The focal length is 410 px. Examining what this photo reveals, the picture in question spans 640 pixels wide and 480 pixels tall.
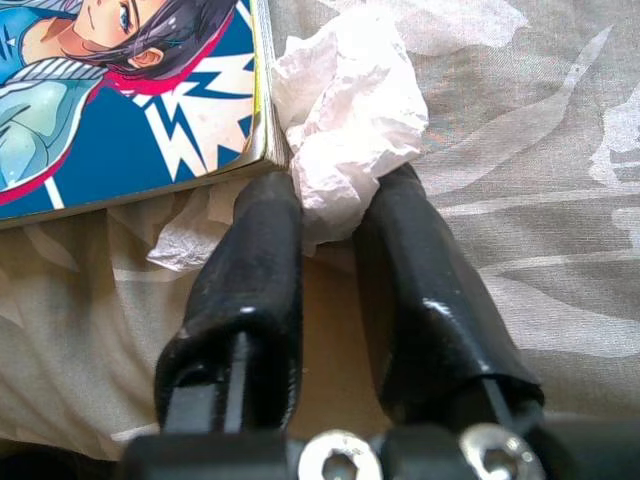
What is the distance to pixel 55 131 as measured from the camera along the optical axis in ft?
0.324

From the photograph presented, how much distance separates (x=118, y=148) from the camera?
0.301ft

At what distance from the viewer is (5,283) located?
12.0cm

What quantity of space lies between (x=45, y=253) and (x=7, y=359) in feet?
0.129

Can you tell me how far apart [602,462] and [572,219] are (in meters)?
0.054

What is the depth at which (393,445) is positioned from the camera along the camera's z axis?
0.189ft

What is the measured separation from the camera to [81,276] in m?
0.118

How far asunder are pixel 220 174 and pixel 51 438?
0.122 meters

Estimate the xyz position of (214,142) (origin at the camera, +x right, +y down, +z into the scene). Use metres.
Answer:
(-0.022, -0.019, 0.083)

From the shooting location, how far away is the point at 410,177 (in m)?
0.086

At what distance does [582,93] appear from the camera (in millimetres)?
96

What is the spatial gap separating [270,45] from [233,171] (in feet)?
0.115

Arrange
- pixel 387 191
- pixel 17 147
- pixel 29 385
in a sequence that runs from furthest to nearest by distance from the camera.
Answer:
1. pixel 29 385
2. pixel 17 147
3. pixel 387 191

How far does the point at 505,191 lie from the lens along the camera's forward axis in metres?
0.093

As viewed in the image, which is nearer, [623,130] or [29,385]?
[623,130]

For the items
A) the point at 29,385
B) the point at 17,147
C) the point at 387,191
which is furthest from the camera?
the point at 29,385

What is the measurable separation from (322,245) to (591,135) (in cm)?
6.9

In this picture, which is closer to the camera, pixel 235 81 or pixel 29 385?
pixel 235 81

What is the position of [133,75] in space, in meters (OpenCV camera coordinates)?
(-0.045, -0.039, 0.097)

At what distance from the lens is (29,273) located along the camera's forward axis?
0.386 ft

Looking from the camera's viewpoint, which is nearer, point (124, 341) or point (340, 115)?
point (340, 115)

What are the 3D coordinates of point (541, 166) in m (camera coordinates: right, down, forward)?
(0.052, -0.016, 0.093)
